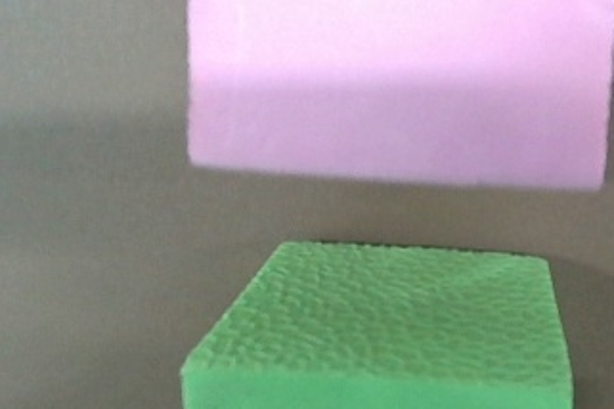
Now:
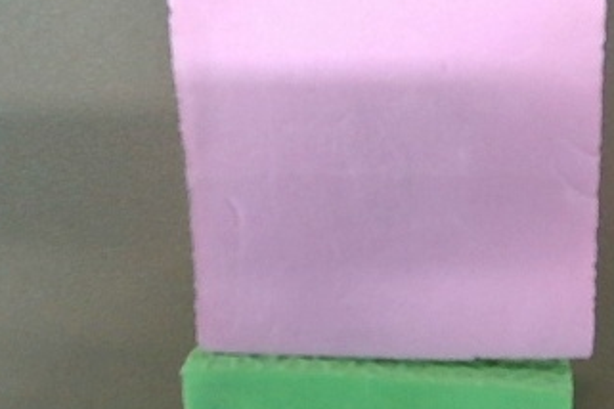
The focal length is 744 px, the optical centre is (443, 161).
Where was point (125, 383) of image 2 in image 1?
[157, 227]
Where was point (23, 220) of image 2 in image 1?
[53, 51]
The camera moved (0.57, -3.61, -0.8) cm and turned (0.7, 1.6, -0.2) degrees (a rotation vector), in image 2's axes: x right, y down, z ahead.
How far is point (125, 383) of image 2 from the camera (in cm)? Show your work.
Match in image 1: (157, 227)
Lens distortion: small
With the camera's turn undone = (157, 227) rotated by (-0.7, -1.6, 0.2) degrees = (132, 236)
Shift in y = 236 - 383 = -147 px
Pixels from centre = 236 - 161 = 75 px
Depth = (focal length × move down - pixels from centre × move ahead) / shift = (744 × (-3.61) - 75 × (-0.8)) / (-147) = (-2685.84 - (-60)) / (-147) = -2625.84 / (-147) = 17.9 cm
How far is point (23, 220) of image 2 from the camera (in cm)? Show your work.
Match in image 1: (53, 51)
Lens distortion: small
With the camera's turn undone = (53, 51) rotated by (-0.7, -1.6, 0.2) degrees = (27, 57)
Shift in y = 57 - 220 = -163 px
Pixels from centre = 57 - 161 = -104 px
Depth = (focal length × move down - pixels from centre × move ahead) / shift = (744 × (-3.61) - (-104) × (-0.8)) / (-163) = (-2685.84 - 83.2) / (-163) = -2769.04 / (-163) = 17.0 cm
